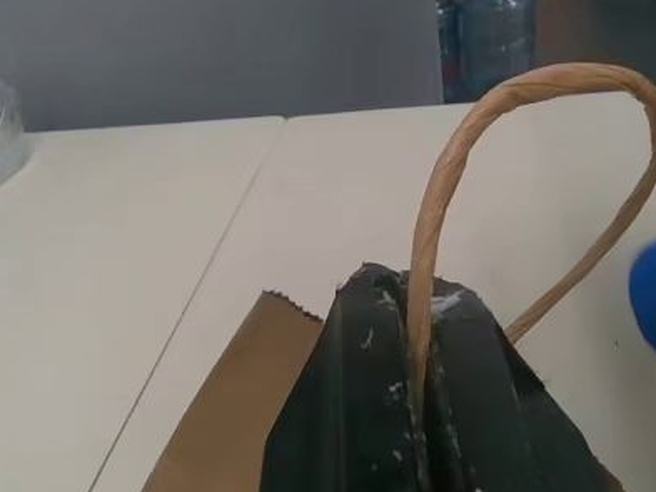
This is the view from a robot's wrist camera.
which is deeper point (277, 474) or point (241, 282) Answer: point (241, 282)
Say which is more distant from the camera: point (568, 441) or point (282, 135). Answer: point (282, 135)
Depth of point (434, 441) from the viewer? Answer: 6 cm
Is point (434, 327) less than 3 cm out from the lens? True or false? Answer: false
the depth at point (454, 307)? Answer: 8 cm
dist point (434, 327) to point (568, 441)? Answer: 2 cm
